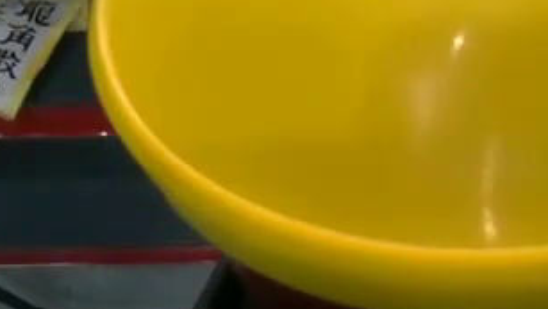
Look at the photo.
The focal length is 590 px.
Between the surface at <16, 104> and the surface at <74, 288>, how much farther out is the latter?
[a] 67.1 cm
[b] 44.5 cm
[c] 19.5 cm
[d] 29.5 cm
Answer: [b] 44.5 cm
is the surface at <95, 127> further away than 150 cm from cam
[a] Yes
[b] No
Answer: [b] No
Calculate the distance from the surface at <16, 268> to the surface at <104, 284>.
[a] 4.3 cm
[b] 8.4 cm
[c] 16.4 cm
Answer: [c] 16.4 cm
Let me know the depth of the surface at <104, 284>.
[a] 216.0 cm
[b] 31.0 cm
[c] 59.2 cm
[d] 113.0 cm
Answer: [d] 113.0 cm
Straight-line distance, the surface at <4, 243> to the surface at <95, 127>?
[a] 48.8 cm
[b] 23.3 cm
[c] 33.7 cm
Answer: [a] 48.8 cm
